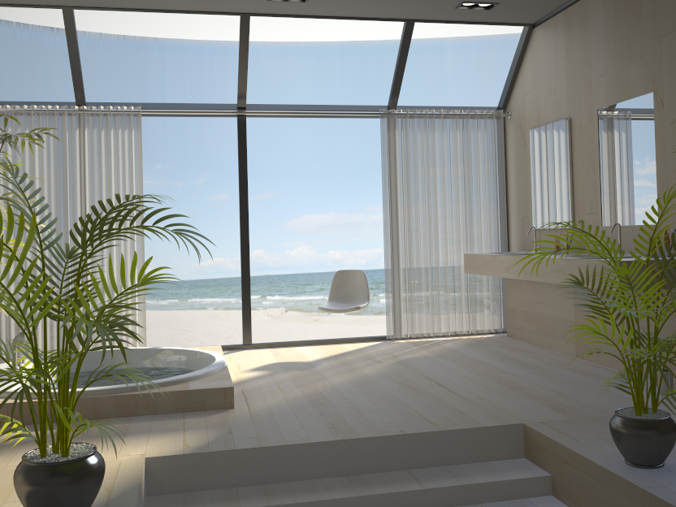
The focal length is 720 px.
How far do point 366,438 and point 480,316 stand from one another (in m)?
3.41

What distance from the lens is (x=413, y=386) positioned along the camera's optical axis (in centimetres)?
460

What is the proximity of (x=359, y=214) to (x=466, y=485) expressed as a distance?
1359 cm

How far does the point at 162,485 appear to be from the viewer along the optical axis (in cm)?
329

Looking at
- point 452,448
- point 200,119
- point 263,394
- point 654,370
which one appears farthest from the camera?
point 200,119

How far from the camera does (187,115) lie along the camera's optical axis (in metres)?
6.21

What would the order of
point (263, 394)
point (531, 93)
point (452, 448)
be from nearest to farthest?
point (452, 448) → point (263, 394) → point (531, 93)

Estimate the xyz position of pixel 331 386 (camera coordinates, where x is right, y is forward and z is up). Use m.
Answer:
(-0.04, 4.68, -0.85)

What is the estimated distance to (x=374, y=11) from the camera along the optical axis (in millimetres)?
5676

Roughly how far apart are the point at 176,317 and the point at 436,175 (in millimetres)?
10896

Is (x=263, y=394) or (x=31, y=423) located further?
(x=263, y=394)

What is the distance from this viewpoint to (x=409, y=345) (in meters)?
6.27

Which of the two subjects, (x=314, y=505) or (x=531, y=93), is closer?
(x=314, y=505)

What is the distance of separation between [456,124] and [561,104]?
1.09 m

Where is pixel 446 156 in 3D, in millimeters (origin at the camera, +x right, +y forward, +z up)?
(999, 6576, 894)

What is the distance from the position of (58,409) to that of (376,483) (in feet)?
5.06

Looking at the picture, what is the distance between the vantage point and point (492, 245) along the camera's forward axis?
6.65 m

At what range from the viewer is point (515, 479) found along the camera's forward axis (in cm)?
334

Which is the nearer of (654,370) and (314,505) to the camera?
(654,370)

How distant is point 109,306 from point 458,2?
13.5 feet

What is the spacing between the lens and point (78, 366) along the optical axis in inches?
102

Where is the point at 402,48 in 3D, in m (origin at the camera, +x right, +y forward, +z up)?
(0.56, 6.11, 1.77)

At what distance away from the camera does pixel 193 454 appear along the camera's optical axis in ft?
10.9
